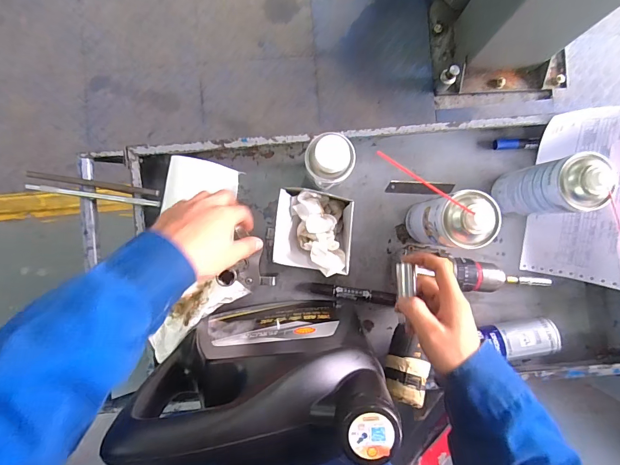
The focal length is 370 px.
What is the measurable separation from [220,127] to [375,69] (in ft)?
1.822

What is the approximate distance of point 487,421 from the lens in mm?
325

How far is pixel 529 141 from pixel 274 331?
0.456 m

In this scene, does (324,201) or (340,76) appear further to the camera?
(340,76)

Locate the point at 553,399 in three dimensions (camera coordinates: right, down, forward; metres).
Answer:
(0.899, 0.618, 1.359)

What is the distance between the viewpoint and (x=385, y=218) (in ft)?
1.802

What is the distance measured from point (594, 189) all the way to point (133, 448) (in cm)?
48.0

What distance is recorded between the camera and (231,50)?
125.0 cm

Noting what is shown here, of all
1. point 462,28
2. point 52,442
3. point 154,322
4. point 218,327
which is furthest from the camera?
point 462,28

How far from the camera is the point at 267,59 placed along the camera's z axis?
123.3cm

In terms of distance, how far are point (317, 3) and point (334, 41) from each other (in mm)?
142

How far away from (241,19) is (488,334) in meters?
1.216

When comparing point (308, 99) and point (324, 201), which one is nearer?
point (324, 201)

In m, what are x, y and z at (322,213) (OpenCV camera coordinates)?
(0.017, -0.025, 0.494)

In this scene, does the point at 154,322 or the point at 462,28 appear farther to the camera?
the point at 462,28

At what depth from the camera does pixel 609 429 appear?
4.261ft

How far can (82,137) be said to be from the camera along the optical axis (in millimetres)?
1275

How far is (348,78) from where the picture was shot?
124.1 cm

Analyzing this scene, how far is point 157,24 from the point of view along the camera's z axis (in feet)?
4.093

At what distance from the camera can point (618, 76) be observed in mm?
1259

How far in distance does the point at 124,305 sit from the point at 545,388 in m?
1.573

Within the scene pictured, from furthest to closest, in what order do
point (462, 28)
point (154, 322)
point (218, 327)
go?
point (462, 28) → point (218, 327) → point (154, 322)

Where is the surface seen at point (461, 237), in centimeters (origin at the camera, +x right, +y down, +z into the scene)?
(16.3, 0.5, 39.8)
